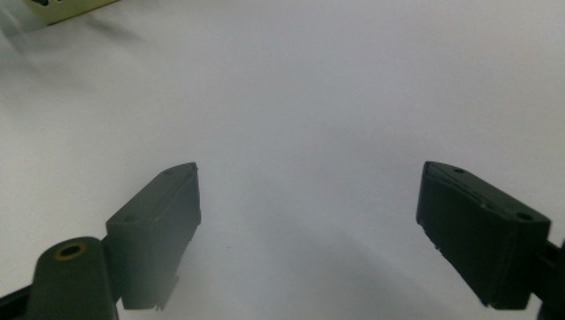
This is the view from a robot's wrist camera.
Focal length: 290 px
Q1. Point <113, 307> and point <56, 144>: which is further from the camera?
A1. point <56, 144>

Q2. How much more distant than point <52, 111> is point <233, 36>, in cm?
A2. 4.7cm

Q3. Estimate the distance between the camera and point <375, 158>. Measure in cm.
A3. 16.7cm

Q4. Camera-to-point <489, 170> range, in cm?
A4. 15.6cm

Q5. Please tell me the depth of point <267, 208> as seen from the camera. Measure in cm.
A5. 15.2cm

